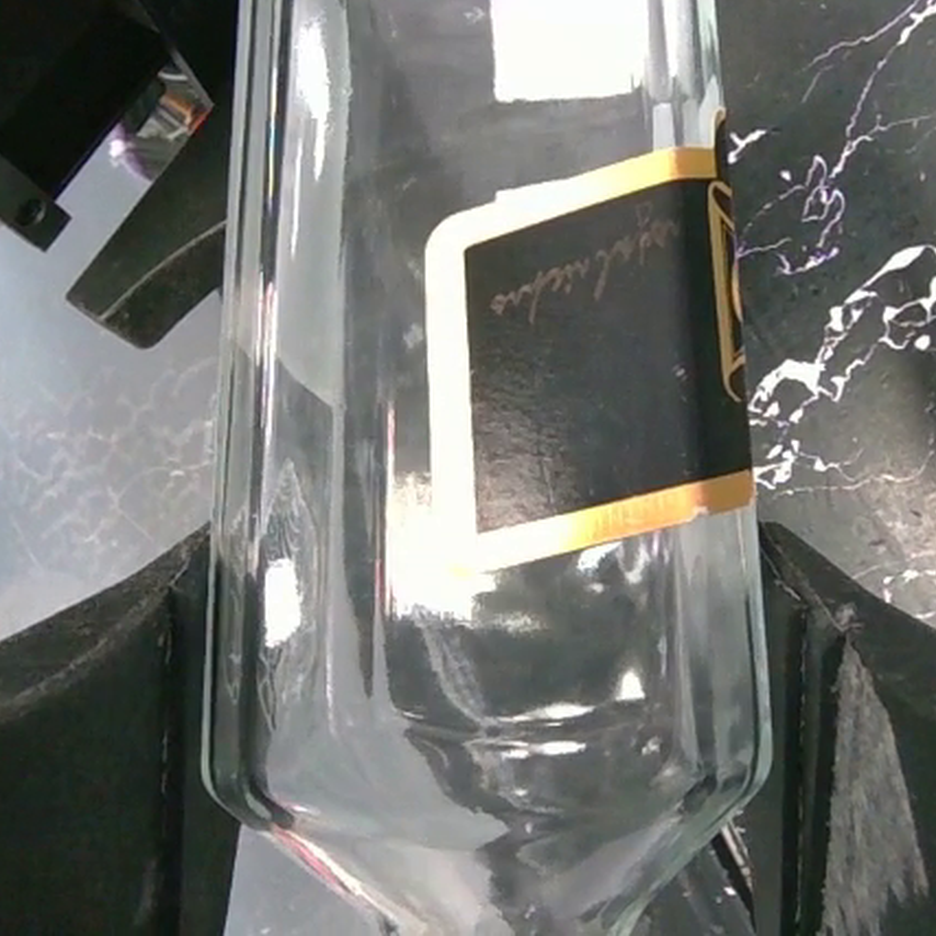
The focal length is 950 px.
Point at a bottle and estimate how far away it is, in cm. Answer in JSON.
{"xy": [489, 693], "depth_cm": 10.1}
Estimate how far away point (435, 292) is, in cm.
10.7
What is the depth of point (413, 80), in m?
0.110
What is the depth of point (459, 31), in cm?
11.0
